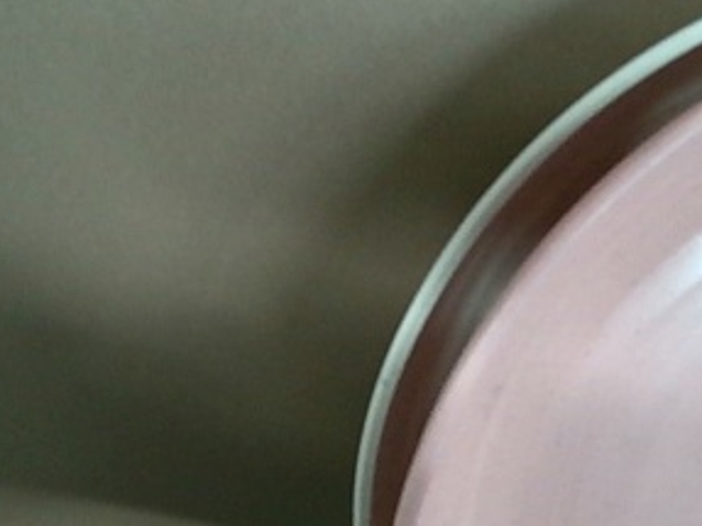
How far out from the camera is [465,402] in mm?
148

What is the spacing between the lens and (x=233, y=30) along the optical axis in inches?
6.17

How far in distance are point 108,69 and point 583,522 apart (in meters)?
0.11

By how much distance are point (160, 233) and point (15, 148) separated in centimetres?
2.6

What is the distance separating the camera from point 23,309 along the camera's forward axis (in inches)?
6.76

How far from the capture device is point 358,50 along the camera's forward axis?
15.9 centimetres

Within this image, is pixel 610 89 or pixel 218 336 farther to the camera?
pixel 218 336

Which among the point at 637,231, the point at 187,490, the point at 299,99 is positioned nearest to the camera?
the point at 637,231

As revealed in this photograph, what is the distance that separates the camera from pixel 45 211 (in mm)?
166

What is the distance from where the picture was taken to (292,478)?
0.620ft

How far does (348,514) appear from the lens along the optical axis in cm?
19.3

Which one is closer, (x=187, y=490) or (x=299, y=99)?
(x=299, y=99)

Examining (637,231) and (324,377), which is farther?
(324,377)

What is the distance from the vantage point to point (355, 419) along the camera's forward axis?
185 millimetres

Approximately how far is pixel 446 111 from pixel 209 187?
0.140 feet

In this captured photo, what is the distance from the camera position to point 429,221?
0.17m

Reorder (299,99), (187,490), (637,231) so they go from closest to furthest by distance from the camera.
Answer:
1. (637,231)
2. (299,99)
3. (187,490)

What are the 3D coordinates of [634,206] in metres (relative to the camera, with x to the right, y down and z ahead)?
(0.042, -0.008, 0.138)

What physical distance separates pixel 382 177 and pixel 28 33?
0.06 metres

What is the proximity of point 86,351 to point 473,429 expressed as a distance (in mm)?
72

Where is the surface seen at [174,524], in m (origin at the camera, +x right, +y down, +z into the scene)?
(-0.035, 0.052, 0.191)

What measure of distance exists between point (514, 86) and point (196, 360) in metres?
0.08

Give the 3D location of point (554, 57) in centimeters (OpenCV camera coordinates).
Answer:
(3.5, -3.5, 16.2)
